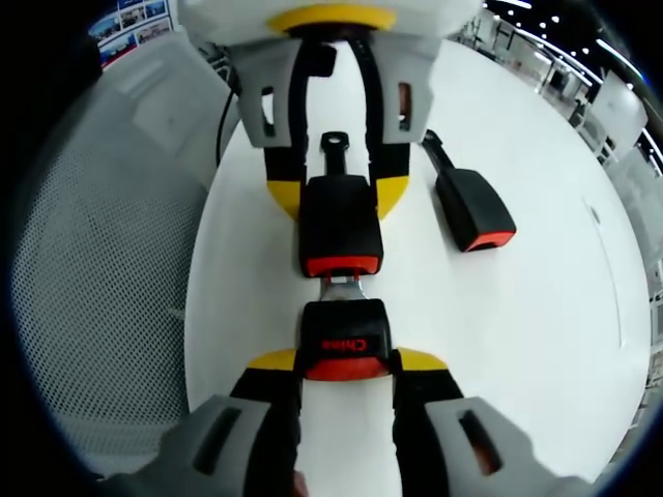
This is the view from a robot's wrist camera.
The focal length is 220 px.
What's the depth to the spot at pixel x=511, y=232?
130 mm.
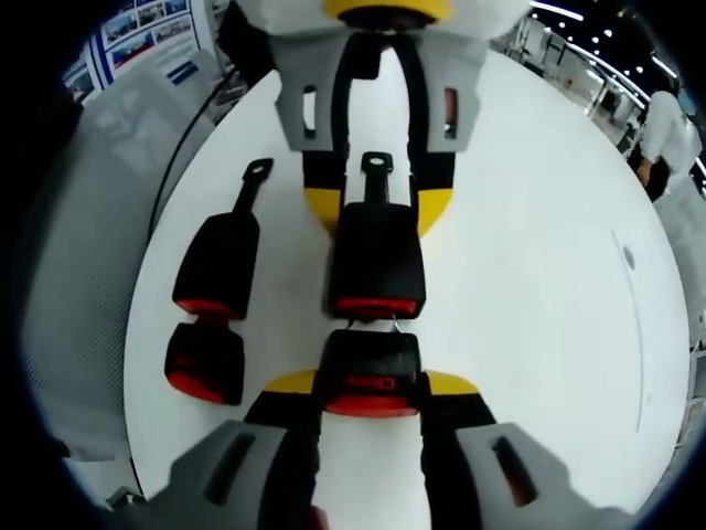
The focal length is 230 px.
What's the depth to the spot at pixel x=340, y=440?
110 mm.
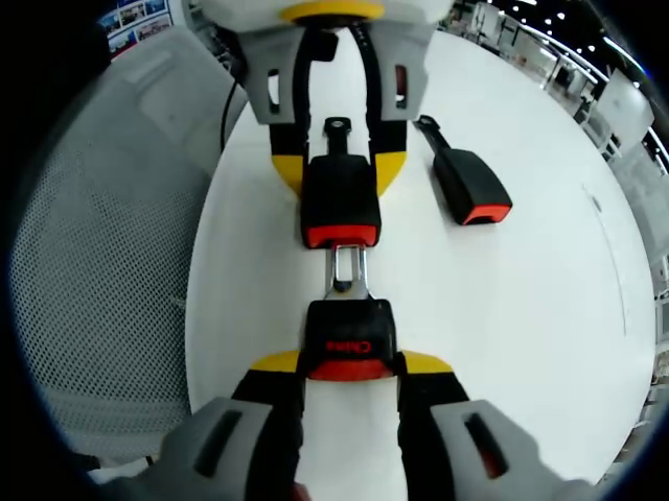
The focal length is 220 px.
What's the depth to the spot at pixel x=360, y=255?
148 mm.
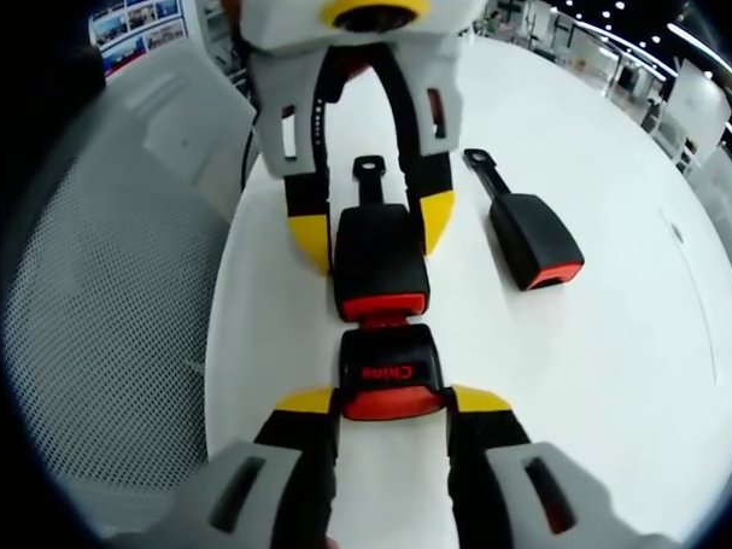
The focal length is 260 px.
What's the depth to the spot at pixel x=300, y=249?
181 mm.
